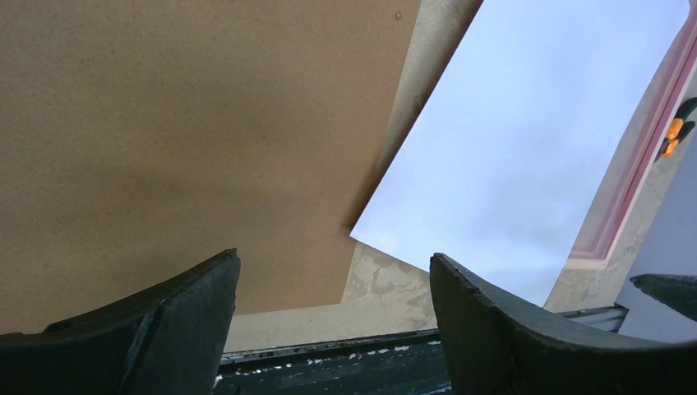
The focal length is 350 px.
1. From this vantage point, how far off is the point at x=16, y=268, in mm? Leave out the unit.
146
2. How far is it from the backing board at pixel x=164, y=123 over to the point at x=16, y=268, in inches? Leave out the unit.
3.3
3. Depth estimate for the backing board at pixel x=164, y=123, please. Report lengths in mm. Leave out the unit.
159
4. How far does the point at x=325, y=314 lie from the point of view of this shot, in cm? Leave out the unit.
25.4
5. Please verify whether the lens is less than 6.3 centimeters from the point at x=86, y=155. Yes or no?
No.
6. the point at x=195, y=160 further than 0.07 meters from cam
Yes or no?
Yes.
